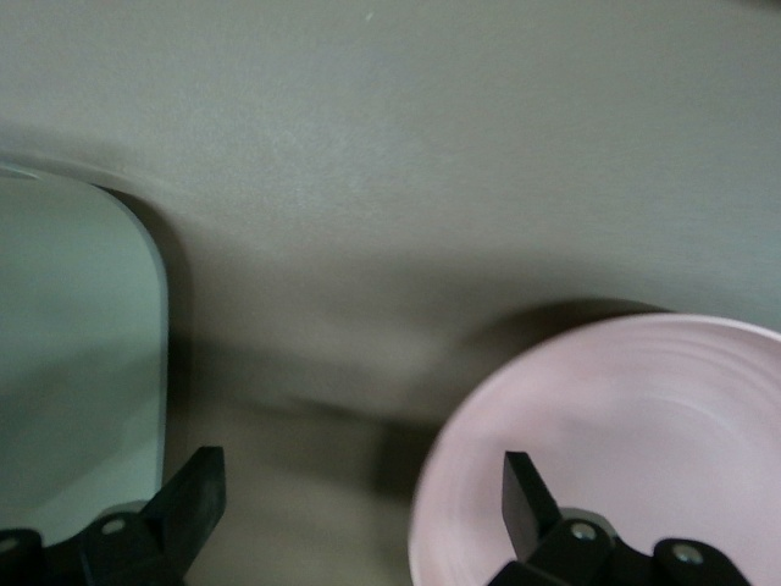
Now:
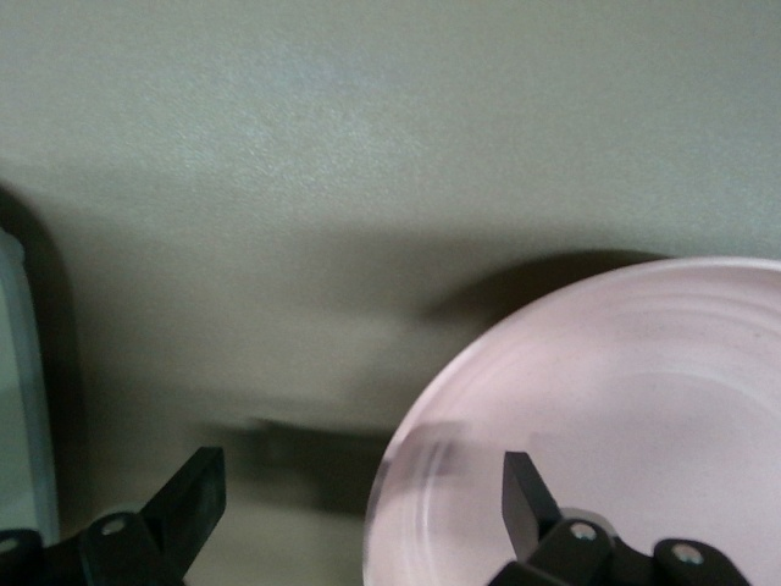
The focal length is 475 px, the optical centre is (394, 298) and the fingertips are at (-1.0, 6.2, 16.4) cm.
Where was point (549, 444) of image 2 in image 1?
[562, 450]
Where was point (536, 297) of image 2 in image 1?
[556, 332]
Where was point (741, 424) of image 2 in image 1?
[718, 445]
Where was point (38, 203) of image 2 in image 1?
[177, 220]
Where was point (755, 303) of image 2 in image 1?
[730, 351]
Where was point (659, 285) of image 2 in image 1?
[657, 330]
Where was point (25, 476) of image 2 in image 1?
[153, 430]
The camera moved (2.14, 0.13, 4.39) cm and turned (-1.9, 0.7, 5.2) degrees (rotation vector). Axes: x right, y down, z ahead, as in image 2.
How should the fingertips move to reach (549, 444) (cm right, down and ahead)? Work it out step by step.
In image 1: (562, 450)
Lens distortion: small
Without the rotation = (562, 450) rotated by (1.9, -0.7, -5.2) degrees = (566, 417)
Parallax in y = 417 - 444 = -27 px
Pixels from centre = 417 - 298 = 119 px
Depth = (focal length × move down - pixels from centre × move ahead) / parallax = (475 × 0.13 - 119 × 4.39) / (-27) = (61.75 - 522.41) / (-27) = -460.66 / (-27) = 17.1 cm
Right of the camera = (x - centre x) × depth / focal length = (549 - 394) × 17.1 / 475 = 5.6 cm
Down from the camera = (y - centre y) × depth / focal length = (444 - 298) × 17.1 / 475 = 5.3 cm
From the fingertips = (right, down, depth) - fingertips = (5.6, 5.3, 17.1) - (-1.0, 6.2, 16.4) = (6.6, -0.9, 0.7) cm
If I closed now, would that point be between the fingertips? no
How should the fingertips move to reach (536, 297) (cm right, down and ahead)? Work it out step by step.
In image 1: (556, 332)
Lens distortion: small, but the point shifts too little to triangulate reliably
Depth ≈ 15.8 cm
Right of the camera = (x - centre x) × depth / focal length = (536 - 394) × 15.8 / 475 = 4.7 cm
Down from the camera = (y - centre y) × depth / focal length = (297 - 298) × 15.8 / 475 = 0.0 cm
From the fingertips = (right, down, depth) - fingertips = (4.7, 0.0, 15.8) - (-1.0, 6.2, 16.4) = (5.7, -6.2, -0.6) cm
If I closed now, would that point be between the fingertips? no
